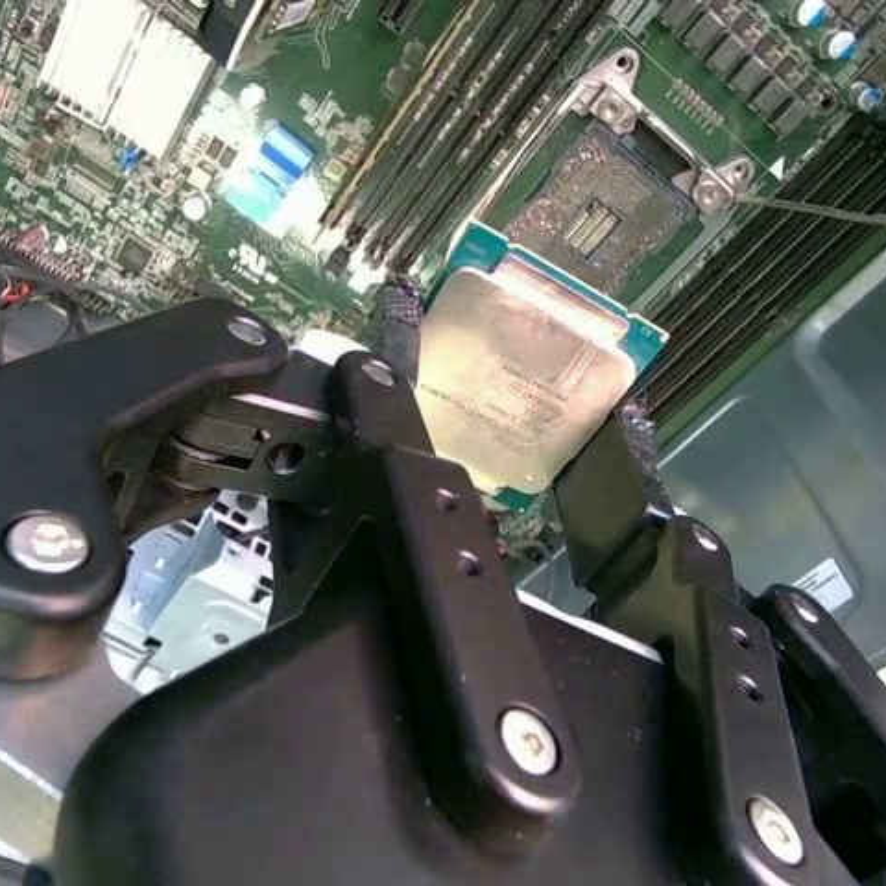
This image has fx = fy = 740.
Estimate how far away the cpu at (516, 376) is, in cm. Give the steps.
Actual size ≈ 4.2 cm
Edge pixels: (421, 319), (599, 426)
Apparent size = sqrt((599 - 421)^2 + (426 - 319)^2) = 208 px
Distance = focal length * actual size / apparent size = 740 * 4.2 / 208 = 14.9 cm
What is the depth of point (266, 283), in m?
0.285
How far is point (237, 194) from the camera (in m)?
0.260
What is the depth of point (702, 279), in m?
0.275
